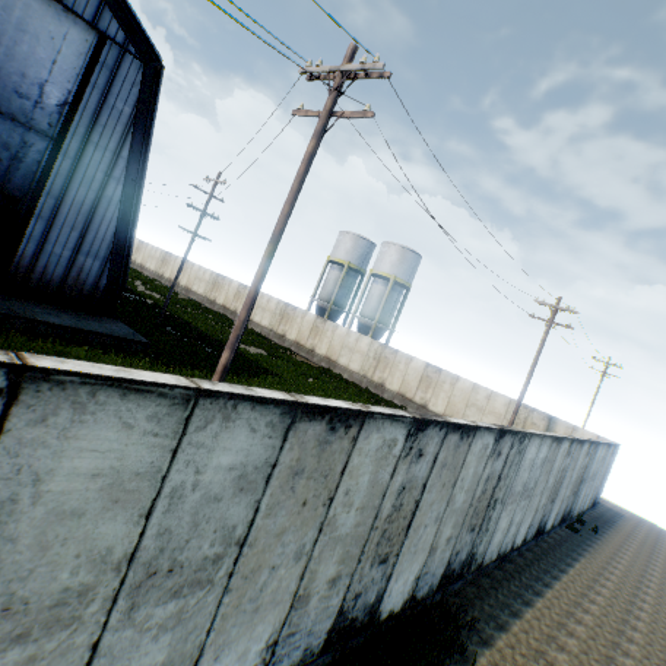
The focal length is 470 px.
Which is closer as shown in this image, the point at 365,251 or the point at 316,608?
the point at 316,608

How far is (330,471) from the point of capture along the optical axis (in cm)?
531

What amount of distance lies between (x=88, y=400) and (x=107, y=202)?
19.1 m

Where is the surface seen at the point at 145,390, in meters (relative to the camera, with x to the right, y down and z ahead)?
(-1.29, 0.38, 3.24)

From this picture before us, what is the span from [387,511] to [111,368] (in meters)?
4.78

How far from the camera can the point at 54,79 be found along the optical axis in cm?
1637

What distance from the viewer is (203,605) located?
4.46 meters

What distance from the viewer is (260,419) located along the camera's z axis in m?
4.19

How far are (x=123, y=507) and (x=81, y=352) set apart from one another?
44.2ft

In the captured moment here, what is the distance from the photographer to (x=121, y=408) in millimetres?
3152

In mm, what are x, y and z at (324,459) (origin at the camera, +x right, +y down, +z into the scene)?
(-90, 1335, 5150)

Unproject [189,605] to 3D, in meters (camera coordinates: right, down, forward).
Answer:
(-1.27, 2.37, 4.31)

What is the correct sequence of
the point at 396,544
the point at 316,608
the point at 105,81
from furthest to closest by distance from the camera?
1. the point at 105,81
2. the point at 396,544
3. the point at 316,608

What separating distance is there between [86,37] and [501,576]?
22.4 m

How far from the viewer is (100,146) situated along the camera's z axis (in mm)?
18270

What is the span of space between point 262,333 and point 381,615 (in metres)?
36.3

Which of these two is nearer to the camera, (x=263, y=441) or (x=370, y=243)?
(x=263, y=441)

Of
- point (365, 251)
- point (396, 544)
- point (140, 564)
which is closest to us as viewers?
point (140, 564)

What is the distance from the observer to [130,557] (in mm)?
3640

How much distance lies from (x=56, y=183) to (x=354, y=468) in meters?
17.9

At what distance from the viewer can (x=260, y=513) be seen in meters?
4.63

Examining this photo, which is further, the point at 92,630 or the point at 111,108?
the point at 111,108

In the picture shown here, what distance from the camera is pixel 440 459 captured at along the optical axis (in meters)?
7.57
